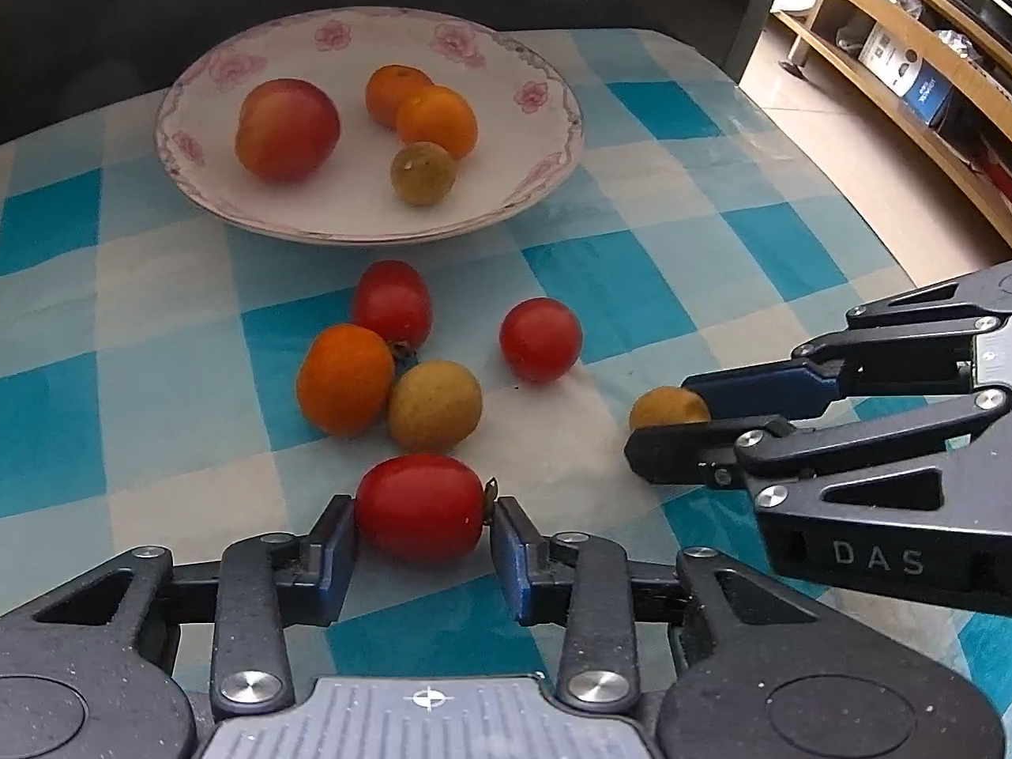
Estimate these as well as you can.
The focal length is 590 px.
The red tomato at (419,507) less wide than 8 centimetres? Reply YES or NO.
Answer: YES.
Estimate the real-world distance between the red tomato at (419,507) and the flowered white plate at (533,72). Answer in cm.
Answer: About 22.2 centimetres.
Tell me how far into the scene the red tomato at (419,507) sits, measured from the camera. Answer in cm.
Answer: About 14.0 centimetres.
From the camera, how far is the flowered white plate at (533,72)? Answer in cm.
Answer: About 25.8 centimetres.
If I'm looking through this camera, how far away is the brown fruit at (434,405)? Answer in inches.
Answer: About 6.8 inches.
